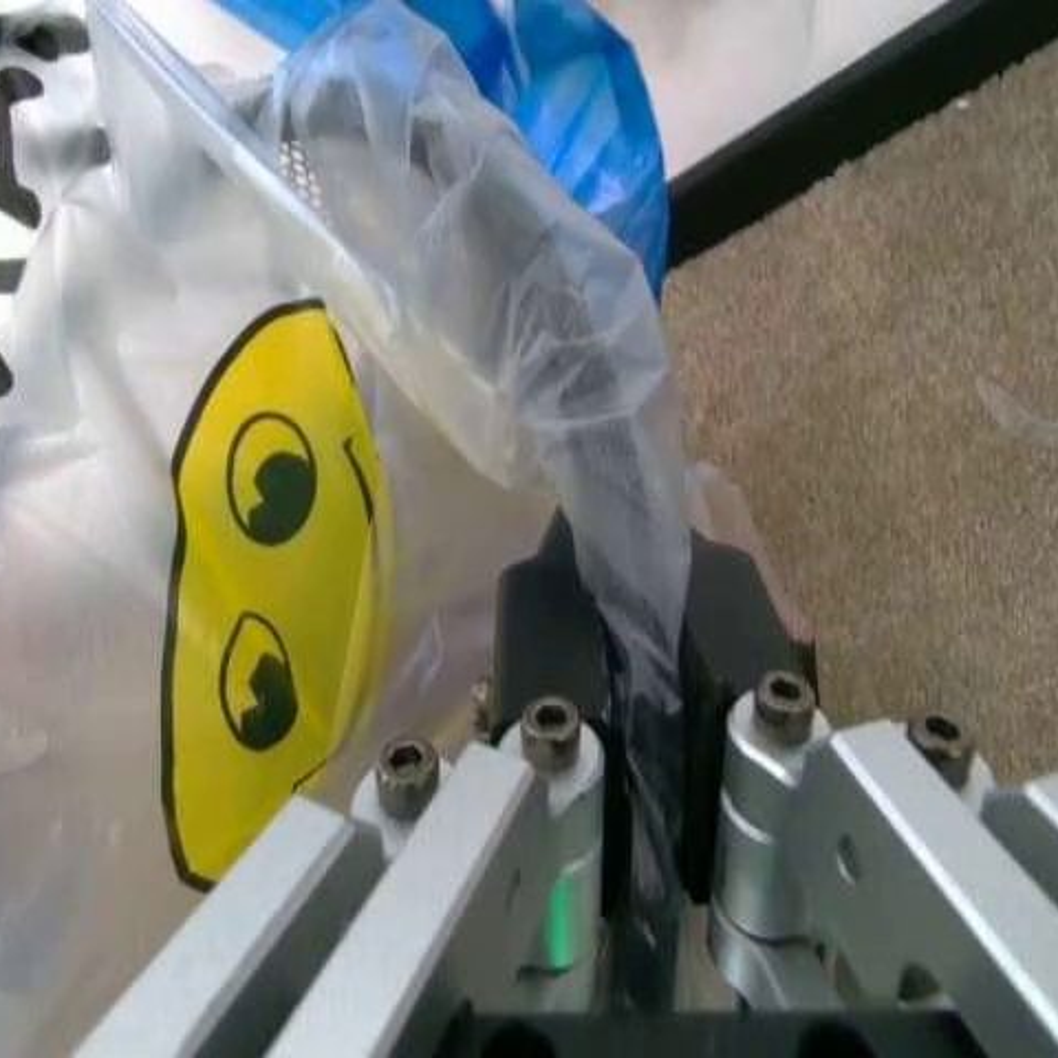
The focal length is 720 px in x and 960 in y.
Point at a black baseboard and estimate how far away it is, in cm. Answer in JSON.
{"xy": [873, 82], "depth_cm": 41.2}
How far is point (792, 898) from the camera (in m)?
0.087
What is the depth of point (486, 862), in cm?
6.5
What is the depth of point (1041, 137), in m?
0.386
